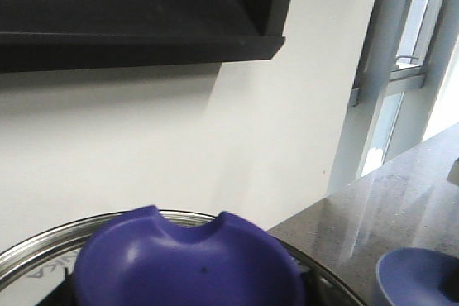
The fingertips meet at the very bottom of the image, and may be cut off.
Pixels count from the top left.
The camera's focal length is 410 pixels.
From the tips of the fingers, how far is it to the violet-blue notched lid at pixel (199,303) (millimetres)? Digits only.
6
